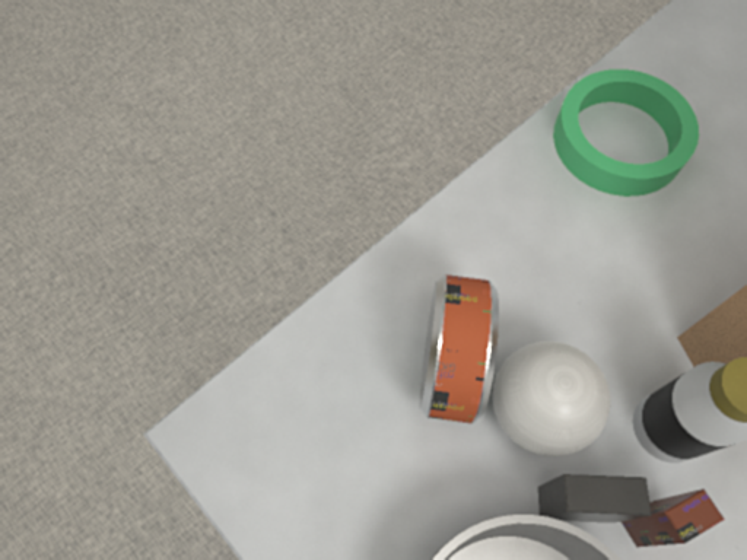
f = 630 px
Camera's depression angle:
65 deg
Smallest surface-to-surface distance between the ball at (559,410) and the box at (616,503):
13 mm
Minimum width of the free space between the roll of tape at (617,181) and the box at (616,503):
212 mm
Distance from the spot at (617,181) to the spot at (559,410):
197 mm
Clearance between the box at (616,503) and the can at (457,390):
51 mm
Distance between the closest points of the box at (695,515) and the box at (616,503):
4 mm
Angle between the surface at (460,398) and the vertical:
31 deg
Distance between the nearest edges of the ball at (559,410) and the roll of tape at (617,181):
144 mm
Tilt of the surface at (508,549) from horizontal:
0 deg
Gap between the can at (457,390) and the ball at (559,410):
7 mm
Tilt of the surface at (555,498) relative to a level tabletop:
90 deg
